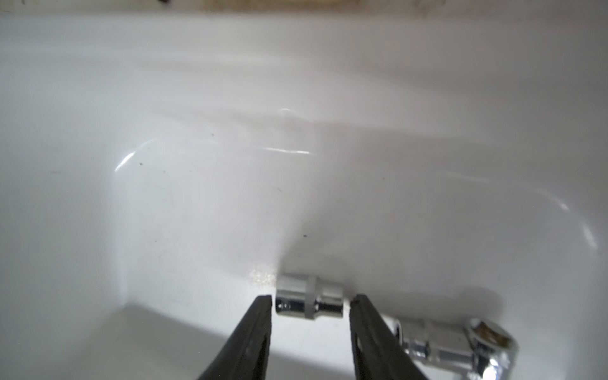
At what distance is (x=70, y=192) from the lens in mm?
94

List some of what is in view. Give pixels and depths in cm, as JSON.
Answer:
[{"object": "storage box", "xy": [197, 213], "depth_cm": 10.7}, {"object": "short chrome socket", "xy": [309, 300], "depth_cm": 9.0}]

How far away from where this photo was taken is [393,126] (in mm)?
79

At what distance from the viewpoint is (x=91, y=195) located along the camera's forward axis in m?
0.102

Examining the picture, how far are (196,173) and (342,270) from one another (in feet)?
0.266

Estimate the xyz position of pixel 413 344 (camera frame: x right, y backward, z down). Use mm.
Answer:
(44, -86, 59)

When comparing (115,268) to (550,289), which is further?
(115,268)

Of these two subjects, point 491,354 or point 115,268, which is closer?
point 491,354

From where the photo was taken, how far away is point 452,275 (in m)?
0.089

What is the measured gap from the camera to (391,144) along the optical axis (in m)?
0.081

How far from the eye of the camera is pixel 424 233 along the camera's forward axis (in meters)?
0.088

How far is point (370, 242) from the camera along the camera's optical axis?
93 mm

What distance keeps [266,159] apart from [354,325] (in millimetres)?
76

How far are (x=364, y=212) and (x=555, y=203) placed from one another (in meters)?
0.066

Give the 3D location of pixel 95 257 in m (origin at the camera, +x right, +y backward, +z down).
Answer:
(-0.109, -0.111, 0.034)

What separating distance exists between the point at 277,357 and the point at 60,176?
0.417ft

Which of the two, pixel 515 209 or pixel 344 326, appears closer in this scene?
pixel 515 209

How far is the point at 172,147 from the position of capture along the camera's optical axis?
0.100 m
